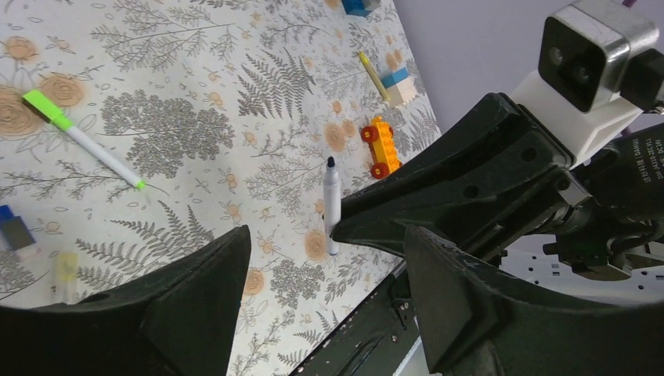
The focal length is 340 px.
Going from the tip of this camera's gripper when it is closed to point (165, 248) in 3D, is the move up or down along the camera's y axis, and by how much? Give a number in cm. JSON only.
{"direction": "down", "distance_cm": 3.5}

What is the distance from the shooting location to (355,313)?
47.4cm

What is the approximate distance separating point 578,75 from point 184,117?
0.339 metres

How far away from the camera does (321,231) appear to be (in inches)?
18.15

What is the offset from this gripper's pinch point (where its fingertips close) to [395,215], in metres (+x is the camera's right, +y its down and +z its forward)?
(0.036, -0.006, 0.037)

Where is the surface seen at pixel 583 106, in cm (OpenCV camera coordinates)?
(12.7, -4.3, 16.9)

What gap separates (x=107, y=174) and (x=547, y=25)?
338 mm

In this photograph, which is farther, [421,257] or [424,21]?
[424,21]

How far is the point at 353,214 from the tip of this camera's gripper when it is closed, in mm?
52

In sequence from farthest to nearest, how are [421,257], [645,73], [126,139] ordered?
[126,139]
[645,73]
[421,257]

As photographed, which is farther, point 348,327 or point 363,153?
point 363,153

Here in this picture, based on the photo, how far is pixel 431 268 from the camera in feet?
0.348

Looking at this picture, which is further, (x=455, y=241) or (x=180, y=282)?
(x=455, y=241)

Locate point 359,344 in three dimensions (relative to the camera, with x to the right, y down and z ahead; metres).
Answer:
(0.036, 0.211, 0.465)

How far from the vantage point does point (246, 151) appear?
1.318ft

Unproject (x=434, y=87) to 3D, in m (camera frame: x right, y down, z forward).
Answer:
(0.239, -0.248, 0.799)

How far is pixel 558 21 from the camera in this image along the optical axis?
159mm

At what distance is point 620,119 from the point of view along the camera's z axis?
0.545 feet

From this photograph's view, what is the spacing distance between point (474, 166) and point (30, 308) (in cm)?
32.2

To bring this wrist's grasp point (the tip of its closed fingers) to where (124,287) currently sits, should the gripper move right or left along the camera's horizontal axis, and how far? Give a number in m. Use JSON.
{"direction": "left", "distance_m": 0.047}

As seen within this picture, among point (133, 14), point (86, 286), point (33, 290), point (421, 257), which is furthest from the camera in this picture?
point (133, 14)

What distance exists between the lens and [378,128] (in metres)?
0.563

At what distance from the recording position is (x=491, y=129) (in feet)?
0.608

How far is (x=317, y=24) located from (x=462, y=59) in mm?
367

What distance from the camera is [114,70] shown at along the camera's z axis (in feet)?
1.035

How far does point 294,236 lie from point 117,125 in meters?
0.225

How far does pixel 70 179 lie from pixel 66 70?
0.317ft
